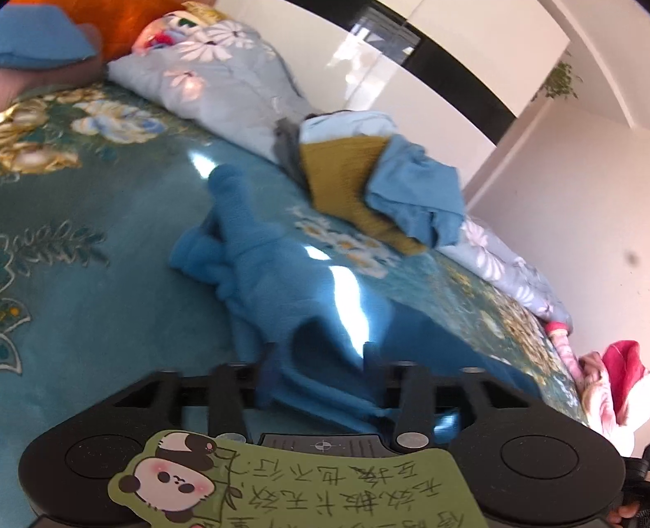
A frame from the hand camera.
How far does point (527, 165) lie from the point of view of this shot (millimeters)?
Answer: 2846
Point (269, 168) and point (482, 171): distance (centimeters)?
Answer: 370
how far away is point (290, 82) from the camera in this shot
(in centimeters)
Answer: 137
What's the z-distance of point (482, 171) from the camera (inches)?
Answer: 136
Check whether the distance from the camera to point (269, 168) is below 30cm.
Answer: Nope
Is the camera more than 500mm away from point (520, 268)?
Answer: Yep
